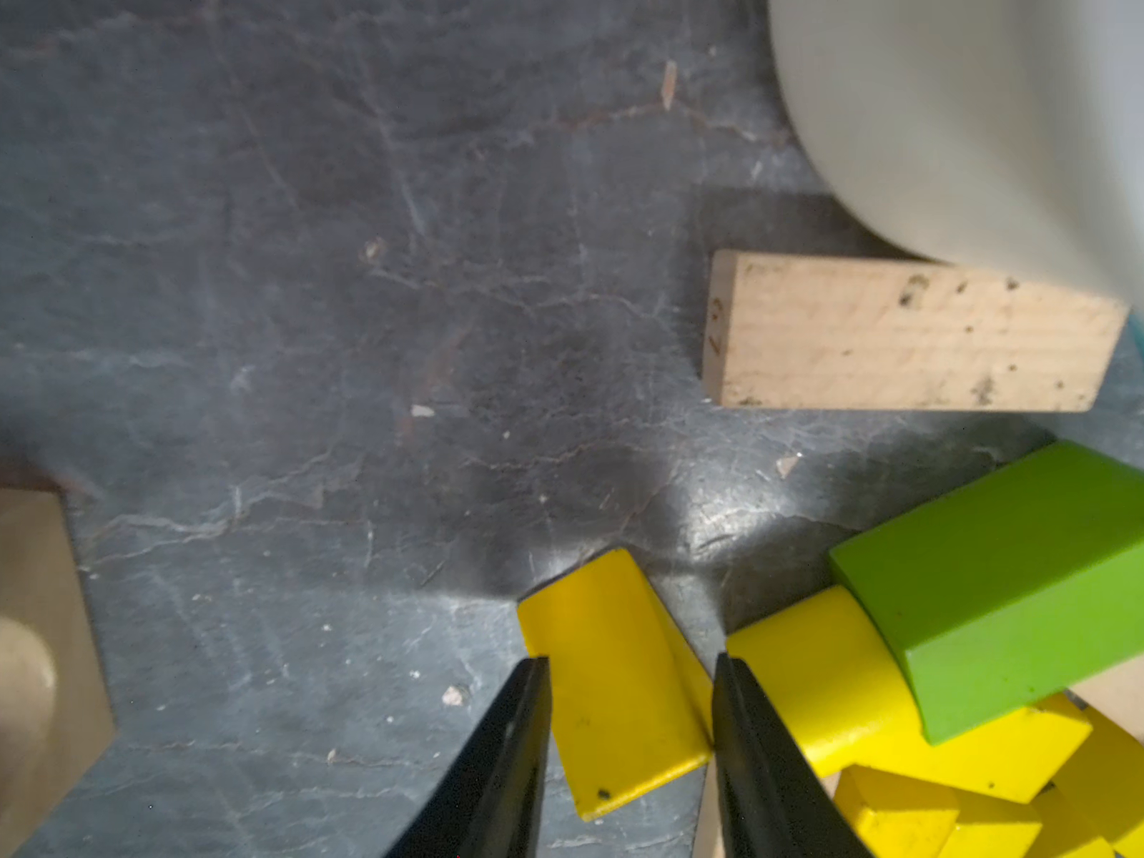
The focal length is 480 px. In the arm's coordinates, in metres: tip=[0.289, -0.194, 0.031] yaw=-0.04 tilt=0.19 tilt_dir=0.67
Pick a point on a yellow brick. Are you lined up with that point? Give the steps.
Yellow brick: at (603, 617)
Spot straight below the gripper: (626, 687)
Offset right in the image ≈ -0.003 m
Offset up in the image ≈ 0.010 m
Image right, in the arm's axes = (cos(yaw), sin(yaw)) = (cos(-0.04), sin(-0.04)) = (0.999, -0.040)
Image up, in the arm's axes = (-sin(yaw), cos(yaw)) = (0.040, 0.999)
Move = offset right × image right + offset up × image up = -0.003 × (0.999, -0.040) + 0.010 × (0.040, 0.999) = (-0.003, 0.010) m
Target = tip + move = (0.289, -0.194) + (-0.003, 0.010) = (0.286, -0.184) m
Length of the move = √((-0.003)² + 0.010²) = 0.010 m
Lined up (within 0.02 m)? 0.010 < 0.02, so yes
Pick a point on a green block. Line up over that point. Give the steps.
Green block: at (1033, 580)
Spot straight below the gripper: (626, 687)
Offset right in the image ≈ 0.074 m
Offset up in the image ≈ 0.023 m
Image right, in the arm's axes = (cos(yaw), sin(yaw)) = (cos(-0.04), sin(-0.04)) = (0.999, -0.040)
Image up, in the arm's axes = (-sin(yaw), cos(yaw)) = (0.040, 0.999)
Move = offset right × image right + offset up × image up = 0.074 × (0.999, -0.040) + 0.023 × (0.040, 0.999) = (0.075, 0.020) m
Target = tip + move = (0.289, -0.194) + (0.075, 0.020) = (0.364, -0.174) m
Length of the move = √(0.075² + 0.020²) = 0.078 m
Already lined up (within 0.02 m)? 0.078 ≥ 0.02, so no
